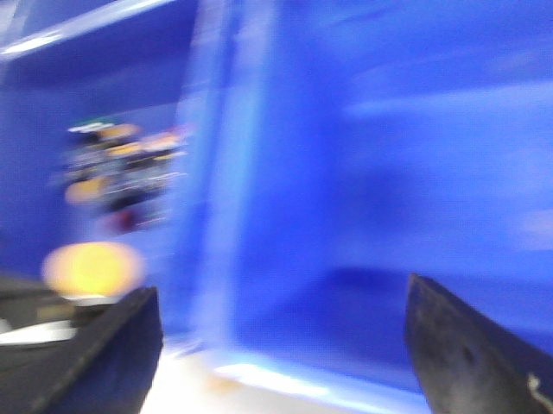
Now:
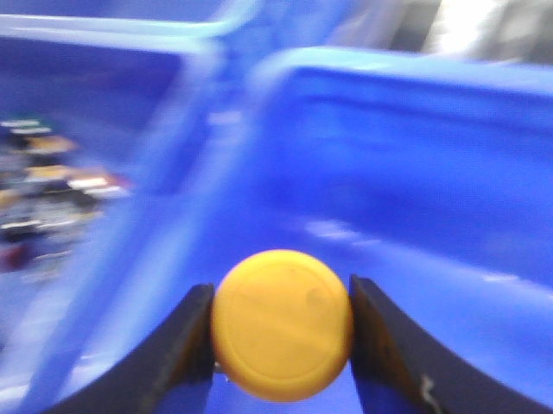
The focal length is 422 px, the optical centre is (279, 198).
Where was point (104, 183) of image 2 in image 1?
[174, 138]
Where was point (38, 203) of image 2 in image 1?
[128, 175]
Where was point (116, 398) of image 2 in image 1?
on the gripper
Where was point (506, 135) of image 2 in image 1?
out of view
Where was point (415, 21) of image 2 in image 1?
out of view
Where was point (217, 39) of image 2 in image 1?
out of view
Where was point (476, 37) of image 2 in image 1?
out of view
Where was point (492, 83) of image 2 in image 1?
out of view
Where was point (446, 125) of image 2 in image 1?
out of view
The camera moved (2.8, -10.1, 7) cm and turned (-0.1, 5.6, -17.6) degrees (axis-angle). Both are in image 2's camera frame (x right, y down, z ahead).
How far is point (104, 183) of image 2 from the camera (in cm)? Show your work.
In image 1: (174, 138)
Lens distortion: small
Corrected for the turn = (174, 138) rotated by (0.1, -5.6, 17.6) degrees = (154, 99)
Disparity in y = 99 - 183 = -84 px
Pixels from centre = 99 - 198 = -99 px
Depth = (focal length · move down - pixels from centre · move ahead) / disparity = (422 · (-10.1) - (-99) · 7) / (-84) = (-4262.2 - (-693)) / (-84) = -3569.2 / (-84) = 42.5 cm
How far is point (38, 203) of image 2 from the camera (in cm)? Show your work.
In image 1: (128, 175)
Lens distortion: small
Corrected for the turn = (128, 175) rotated by (0.1, -5.6, 17.6) degrees = (95, 121)
Disparity in y = 121 - 203 = -82 px
Pixels from centre = 121 - 198 = -77 px
Depth = (focal length · move down - pixels from centre · move ahead) / disparity = (422 · (-10.1) - (-77) · 7) / (-82) = (-4262.2 - (-539)) / (-82) = -3723.2 / (-82) = 45.4 cm
